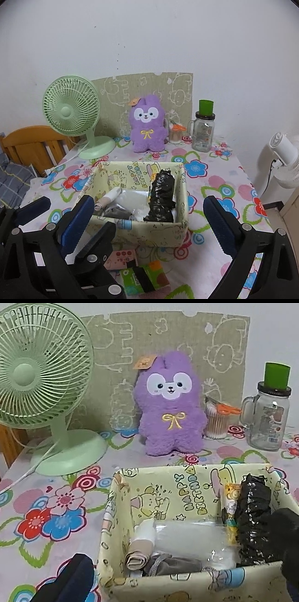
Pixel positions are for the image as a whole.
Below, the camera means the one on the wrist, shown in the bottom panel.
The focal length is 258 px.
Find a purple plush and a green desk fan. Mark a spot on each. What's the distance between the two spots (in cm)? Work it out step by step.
Purple plush: pixel (170, 403), depth: about 47.9 cm
Green desk fan: pixel (31, 378), depth: about 30.1 cm
Gap across the image: about 19.4 cm
Depth gap = 47.9 - 30.1 = 17.8 cm
Distance = sqrt(gap across the image^2 + depth gap^2) = sqrt(19.4^2 + 17.8^2) = 26.3 cm
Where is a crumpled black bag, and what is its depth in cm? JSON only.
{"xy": [254, 524], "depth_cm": 25.6}
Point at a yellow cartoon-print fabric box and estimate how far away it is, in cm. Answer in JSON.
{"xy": [186, 595], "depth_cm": 18.8}
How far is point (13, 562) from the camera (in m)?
0.287
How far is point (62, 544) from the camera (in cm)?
32.2
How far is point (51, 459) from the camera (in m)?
0.460
